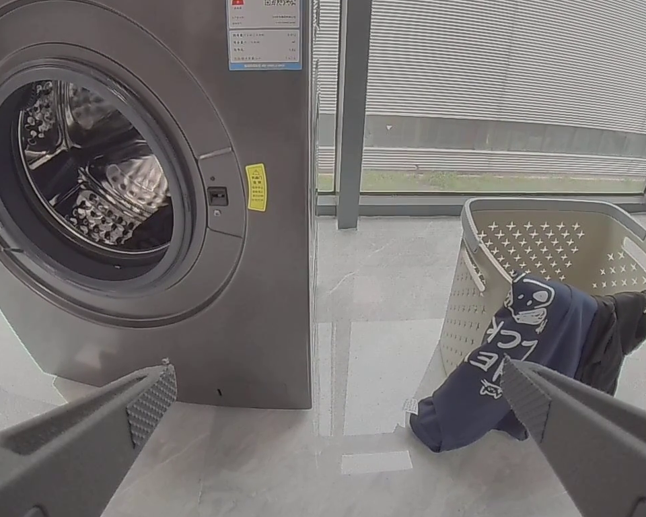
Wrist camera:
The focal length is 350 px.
<question>I wonder if pixel <301, 491> is further away from the camera than pixel <276, 413>. True or false?</question>
<answer>False.</answer>
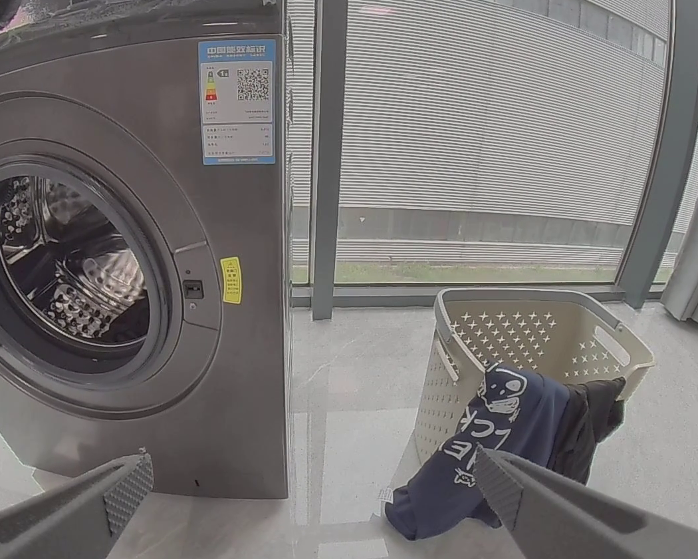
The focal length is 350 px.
<question>I wonder if pixel <524, 39> is further away from the camera than pixel <274, 372>. True or false?</question>
<answer>True.</answer>
